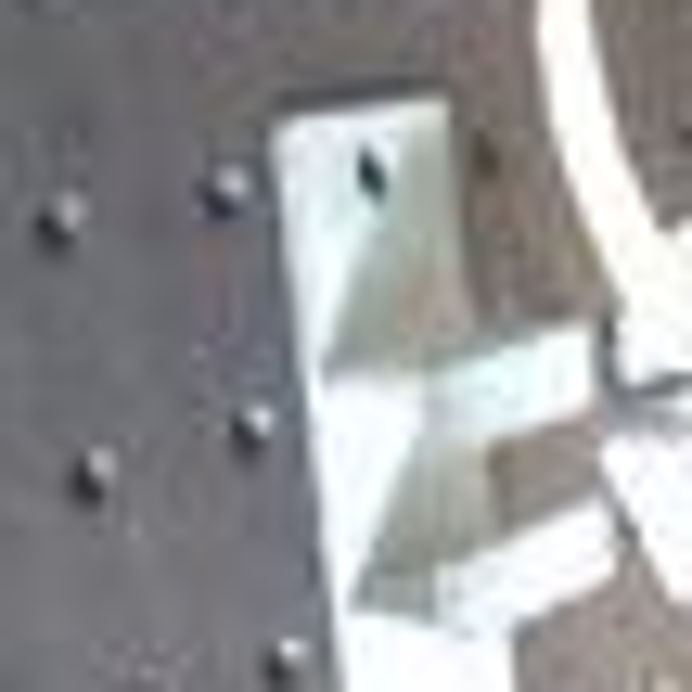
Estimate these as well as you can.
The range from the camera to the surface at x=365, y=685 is 19.0 cm.
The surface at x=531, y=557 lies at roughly 17.6 cm from the camera.
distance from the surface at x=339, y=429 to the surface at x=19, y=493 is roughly 4.6 cm
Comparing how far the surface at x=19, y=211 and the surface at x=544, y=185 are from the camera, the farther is the surface at x=544, y=185.
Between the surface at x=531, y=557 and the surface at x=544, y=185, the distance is 5.8 cm.
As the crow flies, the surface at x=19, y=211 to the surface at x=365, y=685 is 6.9 cm.
